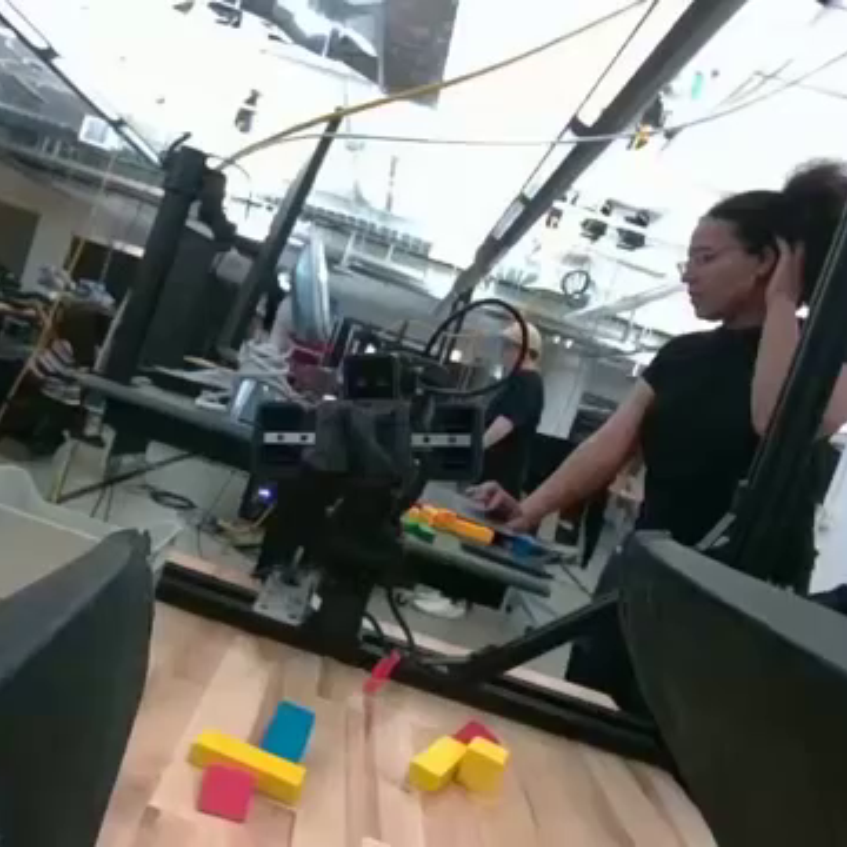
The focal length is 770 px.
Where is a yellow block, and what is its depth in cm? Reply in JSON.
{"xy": [217, 749], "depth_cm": 49.7}
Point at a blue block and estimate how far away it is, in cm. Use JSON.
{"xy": [285, 737], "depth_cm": 54.7}
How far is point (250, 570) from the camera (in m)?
0.860
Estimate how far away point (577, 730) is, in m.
0.752
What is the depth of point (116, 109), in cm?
419.6
